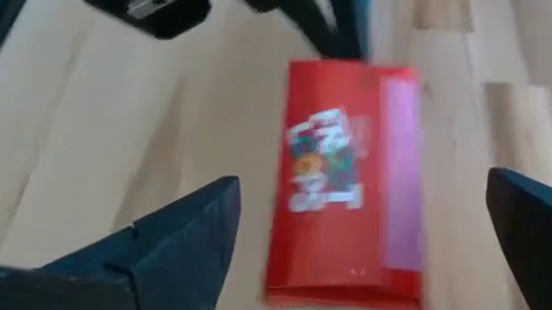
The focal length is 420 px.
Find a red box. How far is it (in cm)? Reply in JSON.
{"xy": [346, 252], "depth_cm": 10.1}
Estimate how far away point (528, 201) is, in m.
0.087
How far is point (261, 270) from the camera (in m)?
0.213
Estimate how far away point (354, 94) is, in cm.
12.3
